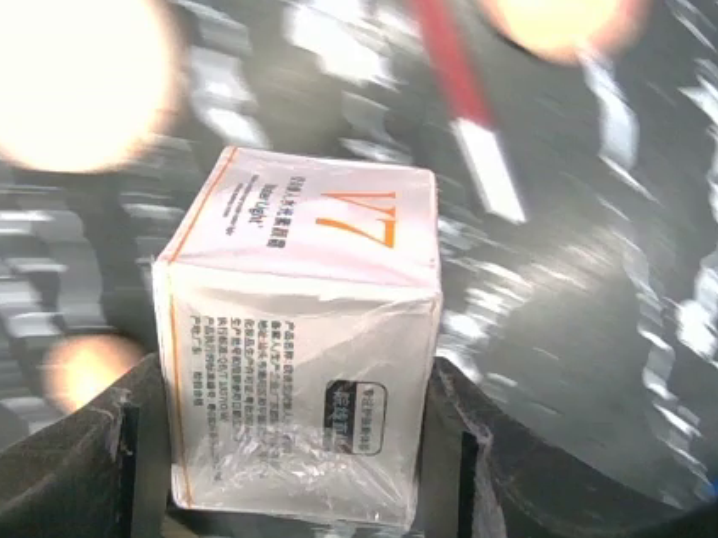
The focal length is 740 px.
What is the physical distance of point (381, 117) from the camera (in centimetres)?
30.4

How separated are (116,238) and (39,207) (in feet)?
0.118

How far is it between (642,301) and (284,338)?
0.235m

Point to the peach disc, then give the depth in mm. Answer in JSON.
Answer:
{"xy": [60, 55], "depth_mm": 290}

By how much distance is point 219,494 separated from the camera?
0.461 feet

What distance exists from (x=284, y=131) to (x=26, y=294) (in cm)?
14.0

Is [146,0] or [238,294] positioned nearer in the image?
[238,294]

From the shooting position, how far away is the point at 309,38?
0.976 ft

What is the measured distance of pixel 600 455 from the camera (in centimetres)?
33.6

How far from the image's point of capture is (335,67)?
0.983ft

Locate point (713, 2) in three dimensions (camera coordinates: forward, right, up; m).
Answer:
(0.288, 0.136, 0.103)

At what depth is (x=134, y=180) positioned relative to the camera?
314 mm

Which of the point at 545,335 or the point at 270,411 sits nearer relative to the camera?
the point at 270,411

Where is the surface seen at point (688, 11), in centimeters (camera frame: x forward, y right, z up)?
(28.9, 12.7, 10.0)

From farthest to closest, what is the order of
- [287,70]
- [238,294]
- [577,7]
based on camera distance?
[287,70], [577,7], [238,294]

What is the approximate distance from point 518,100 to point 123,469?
0.795 feet

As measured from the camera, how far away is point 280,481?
13.8 centimetres

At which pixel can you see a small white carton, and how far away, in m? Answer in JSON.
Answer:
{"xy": [302, 321], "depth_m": 0.122}

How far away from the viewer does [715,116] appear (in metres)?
0.299
